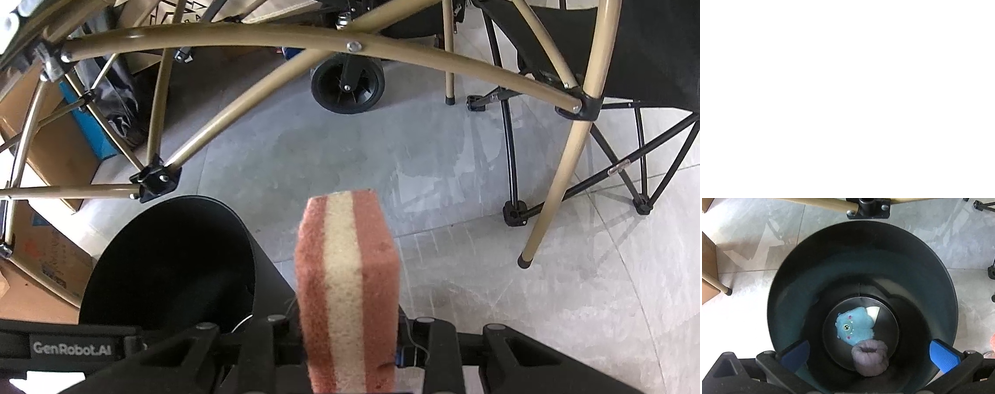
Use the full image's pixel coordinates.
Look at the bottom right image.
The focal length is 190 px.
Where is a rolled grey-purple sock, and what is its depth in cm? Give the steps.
Pixel: (870, 358)
Endpoints: (853, 360), (887, 355)
Span in the image = √((887 - 853)² + (360 - 355)²) = 34 px
True span ≈ 7.0 cm
Depth = focal length · true span / span in the image = 190 · 7.0 / 34 = 39.1 cm
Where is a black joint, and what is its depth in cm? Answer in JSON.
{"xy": [868, 205], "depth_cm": 18.8}
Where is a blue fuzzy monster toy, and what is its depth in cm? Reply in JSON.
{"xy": [854, 326], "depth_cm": 41.8}
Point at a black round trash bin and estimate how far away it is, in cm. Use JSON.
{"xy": [825, 266], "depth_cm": 27.8}
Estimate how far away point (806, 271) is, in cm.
25.1
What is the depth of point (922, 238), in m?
0.562
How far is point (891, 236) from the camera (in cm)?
24.5
